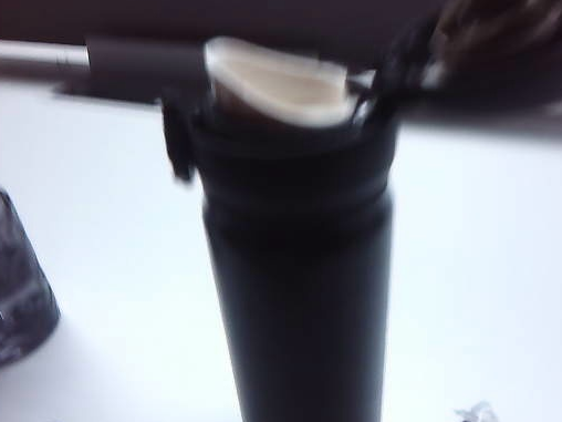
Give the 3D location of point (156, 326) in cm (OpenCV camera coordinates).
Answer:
(-8.6, 8.0, 35.1)

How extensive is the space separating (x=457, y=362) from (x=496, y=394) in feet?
0.094

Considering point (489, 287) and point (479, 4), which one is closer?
point (479, 4)

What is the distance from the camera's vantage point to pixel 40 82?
2.581 ft

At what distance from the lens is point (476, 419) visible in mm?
271

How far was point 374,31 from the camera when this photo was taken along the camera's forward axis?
0.626m

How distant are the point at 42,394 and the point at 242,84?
0.264 m

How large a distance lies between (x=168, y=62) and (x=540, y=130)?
0.498 m

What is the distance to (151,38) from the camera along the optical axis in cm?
76.1

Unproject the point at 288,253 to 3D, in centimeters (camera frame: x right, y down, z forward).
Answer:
(0.2, 1.2, 13.9)

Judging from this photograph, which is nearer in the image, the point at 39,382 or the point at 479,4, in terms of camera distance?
the point at 479,4

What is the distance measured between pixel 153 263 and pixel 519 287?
0.280 meters

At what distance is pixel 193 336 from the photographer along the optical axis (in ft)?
1.117

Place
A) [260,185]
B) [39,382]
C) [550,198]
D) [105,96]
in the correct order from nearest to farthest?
[260,185] → [39,382] → [550,198] → [105,96]

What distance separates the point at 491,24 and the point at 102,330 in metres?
0.313

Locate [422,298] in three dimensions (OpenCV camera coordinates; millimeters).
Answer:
(100, 62, 351)

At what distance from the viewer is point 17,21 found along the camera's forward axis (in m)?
0.856

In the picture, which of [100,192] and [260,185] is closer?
[260,185]

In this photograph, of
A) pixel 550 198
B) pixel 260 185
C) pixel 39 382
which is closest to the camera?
pixel 260 185

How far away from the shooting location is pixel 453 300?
347 millimetres

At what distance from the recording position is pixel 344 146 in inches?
4.97

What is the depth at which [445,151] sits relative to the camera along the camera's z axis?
0.526 meters

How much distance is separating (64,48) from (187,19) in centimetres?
25.1
